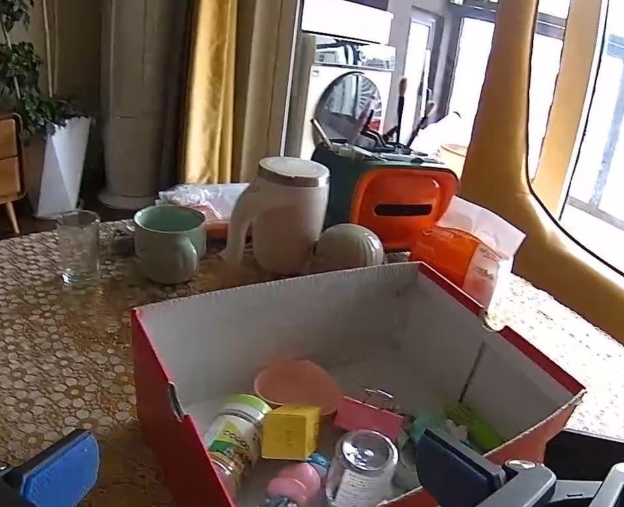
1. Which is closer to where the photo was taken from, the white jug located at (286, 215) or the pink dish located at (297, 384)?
The pink dish.
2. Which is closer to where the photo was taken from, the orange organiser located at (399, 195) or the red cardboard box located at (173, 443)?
The red cardboard box.
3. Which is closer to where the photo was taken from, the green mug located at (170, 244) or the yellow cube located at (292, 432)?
The yellow cube.
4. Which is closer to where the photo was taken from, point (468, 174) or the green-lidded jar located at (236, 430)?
The green-lidded jar located at (236, 430).
